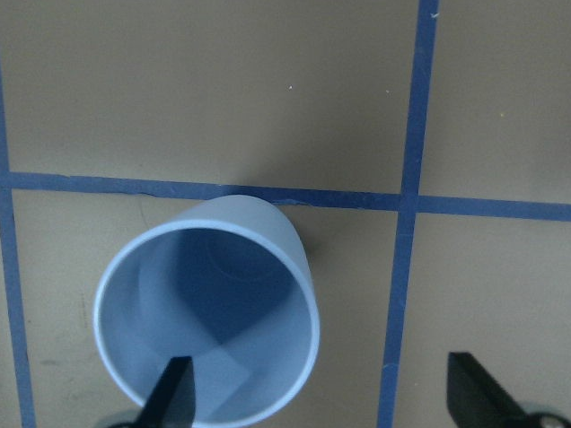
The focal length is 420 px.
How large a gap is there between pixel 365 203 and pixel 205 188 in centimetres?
9.0

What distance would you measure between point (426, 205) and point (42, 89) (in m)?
0.220

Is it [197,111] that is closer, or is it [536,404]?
[197,111]

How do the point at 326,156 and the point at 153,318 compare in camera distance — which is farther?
the point at 326,156

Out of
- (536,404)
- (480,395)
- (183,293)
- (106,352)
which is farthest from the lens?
(536,404)

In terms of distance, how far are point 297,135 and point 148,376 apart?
0.449 ft

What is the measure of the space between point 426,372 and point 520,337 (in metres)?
0.058

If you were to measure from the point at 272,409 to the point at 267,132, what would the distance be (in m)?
0.138

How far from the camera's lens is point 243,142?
227mm

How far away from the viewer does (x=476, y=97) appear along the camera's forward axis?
0.708 ft

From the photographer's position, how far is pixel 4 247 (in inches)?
9.82

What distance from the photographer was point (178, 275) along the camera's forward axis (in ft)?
0.673

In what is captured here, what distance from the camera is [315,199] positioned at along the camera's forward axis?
9.12 inches

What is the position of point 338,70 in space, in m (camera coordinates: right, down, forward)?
(0.028, -0.075, 0.217)

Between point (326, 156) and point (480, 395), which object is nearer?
point (480, 395)

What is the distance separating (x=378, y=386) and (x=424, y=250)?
0.090 metres

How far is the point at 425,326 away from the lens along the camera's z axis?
0.806 ft

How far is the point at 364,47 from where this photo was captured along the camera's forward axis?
0.213 meters

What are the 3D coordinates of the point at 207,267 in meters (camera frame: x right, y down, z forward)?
(-0.043, 0.030, 0.234)

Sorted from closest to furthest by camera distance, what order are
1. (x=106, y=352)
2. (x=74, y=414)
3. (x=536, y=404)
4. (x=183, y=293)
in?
(x=106, y=352) → (x=183, y=293) → (x=536, y=404) → (x=74, y=414)

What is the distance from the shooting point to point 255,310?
0.707 feet

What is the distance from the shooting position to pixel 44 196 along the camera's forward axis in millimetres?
241

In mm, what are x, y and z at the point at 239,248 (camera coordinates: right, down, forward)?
(-26, 20, 240)
